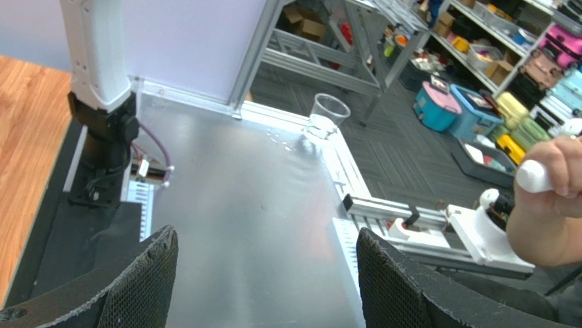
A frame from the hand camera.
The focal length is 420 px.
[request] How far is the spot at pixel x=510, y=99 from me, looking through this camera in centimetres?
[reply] 396
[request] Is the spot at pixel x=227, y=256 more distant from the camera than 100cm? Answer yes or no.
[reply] no
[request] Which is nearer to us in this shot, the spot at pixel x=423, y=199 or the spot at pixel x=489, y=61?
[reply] spot at pixel x=423, y=199
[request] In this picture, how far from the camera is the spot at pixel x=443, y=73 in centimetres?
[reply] 460
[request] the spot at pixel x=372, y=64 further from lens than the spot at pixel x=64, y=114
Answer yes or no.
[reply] yes
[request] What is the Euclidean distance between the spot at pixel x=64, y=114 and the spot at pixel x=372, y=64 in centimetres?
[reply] 316
